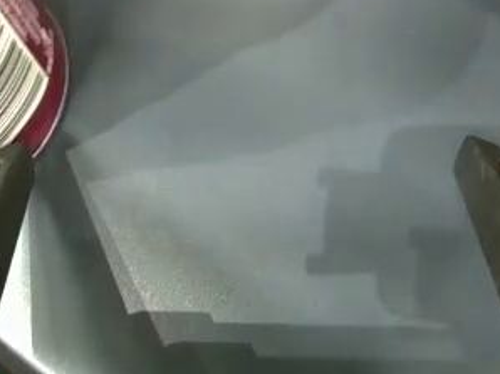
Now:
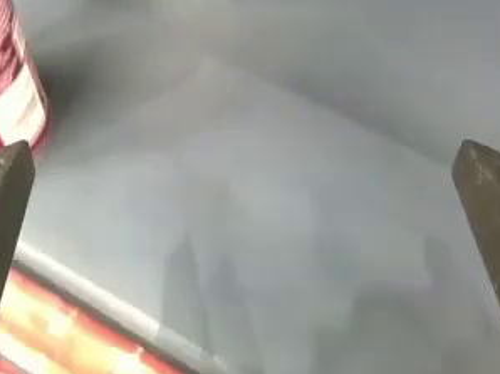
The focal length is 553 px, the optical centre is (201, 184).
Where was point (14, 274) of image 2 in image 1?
out of view
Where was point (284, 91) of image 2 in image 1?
[474, 11]
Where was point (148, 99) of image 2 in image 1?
[197, 20]
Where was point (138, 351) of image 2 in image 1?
out of view
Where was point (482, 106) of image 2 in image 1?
out of view
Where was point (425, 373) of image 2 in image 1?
out of view
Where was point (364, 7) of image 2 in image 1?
out of view
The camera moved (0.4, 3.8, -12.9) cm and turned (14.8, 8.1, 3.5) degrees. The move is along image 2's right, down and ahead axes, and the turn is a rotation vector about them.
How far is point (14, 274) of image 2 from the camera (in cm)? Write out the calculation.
Same point in image 1: out of view, so can't triangulate
Depth by eye ~ 22.5 cm
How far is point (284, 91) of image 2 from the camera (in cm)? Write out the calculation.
Same point in image 1: (474, 11)
Lens distortion: small
With the camera's turn undone = (474, 11) rotated by (-14.8, -8.1, -3.5) degrees = (367, 152)
Shift in x = 367 - 284 = 83 px
Pixels from centre = 367 - 201 = 166 px
Depth = (focal length * move right - pixels from centre * move ahead) / shift = (553 * 0.4 - 166 * (-12.9)) / 83 = (221.2 - (-2141.4)) / 83 = 2362.6 / 83 = 28.5 cm
